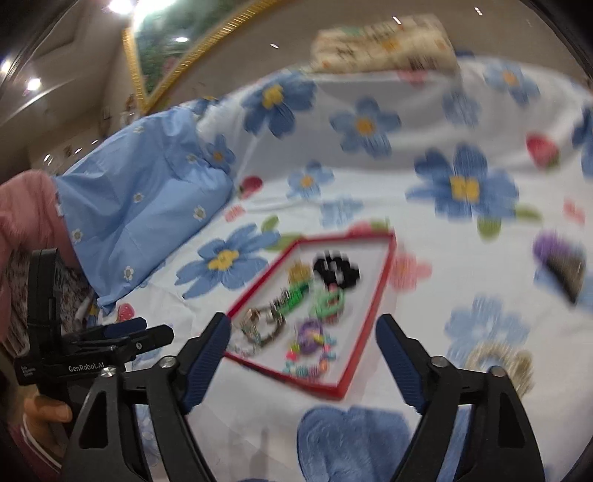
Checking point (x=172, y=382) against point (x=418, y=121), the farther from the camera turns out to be point (x=418, y=121).
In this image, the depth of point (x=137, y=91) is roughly 43.3 inches.
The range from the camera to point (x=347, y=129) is 21.1 inches.
